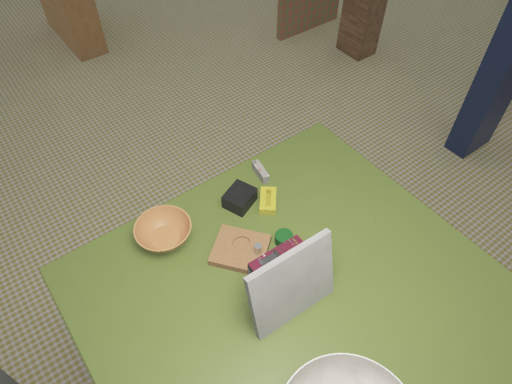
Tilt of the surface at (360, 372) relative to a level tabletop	74°
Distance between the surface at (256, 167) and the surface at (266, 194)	6.8 cm
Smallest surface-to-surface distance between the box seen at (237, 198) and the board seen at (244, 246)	3.6 cm
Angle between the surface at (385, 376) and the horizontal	85°
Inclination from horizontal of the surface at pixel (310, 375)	73°
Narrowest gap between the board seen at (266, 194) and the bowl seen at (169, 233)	14.3 cm
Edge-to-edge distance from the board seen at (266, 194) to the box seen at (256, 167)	2.0 cm
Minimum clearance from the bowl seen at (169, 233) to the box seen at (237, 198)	7.9 cm
